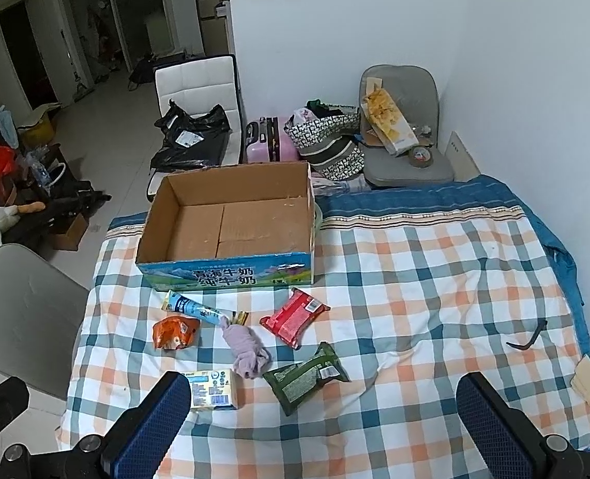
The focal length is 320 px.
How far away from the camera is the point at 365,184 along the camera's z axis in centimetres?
138.8

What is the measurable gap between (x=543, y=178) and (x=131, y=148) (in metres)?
2.761

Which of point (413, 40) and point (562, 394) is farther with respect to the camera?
point (413, 40)

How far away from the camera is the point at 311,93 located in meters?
1.441

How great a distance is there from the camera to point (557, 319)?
0.521 metres

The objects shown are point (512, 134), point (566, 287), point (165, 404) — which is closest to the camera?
point (165, 404)

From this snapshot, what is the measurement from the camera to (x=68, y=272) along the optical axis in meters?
1.613

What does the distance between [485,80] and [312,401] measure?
4.049 feet

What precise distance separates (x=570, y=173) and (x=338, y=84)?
1.105 meters

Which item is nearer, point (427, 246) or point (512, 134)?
point (427, 246)

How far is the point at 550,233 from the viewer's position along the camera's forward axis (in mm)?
647

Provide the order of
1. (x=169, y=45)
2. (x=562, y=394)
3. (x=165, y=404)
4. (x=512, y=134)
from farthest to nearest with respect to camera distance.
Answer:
(x=169, y=45) > (x=512, y=134) > (x=562, y=394) > (x=165, y=404)

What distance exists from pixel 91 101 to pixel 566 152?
4.694 metres

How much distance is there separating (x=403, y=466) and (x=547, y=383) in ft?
1.178

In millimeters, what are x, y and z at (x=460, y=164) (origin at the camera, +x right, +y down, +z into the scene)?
(715, -352, 1249)

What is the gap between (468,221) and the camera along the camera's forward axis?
26.87 inches

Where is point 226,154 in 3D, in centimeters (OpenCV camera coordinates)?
(-32.2, -40.1, 143.3)

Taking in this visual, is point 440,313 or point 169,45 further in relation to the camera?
point 169,45

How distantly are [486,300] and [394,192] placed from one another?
350 millimetres

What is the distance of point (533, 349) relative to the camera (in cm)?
50.2

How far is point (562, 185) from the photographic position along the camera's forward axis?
624 millimetres

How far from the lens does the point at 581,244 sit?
0.552 metres

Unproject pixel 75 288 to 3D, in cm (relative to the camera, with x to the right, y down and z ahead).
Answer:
(-75.7, 13.5, 89.7)
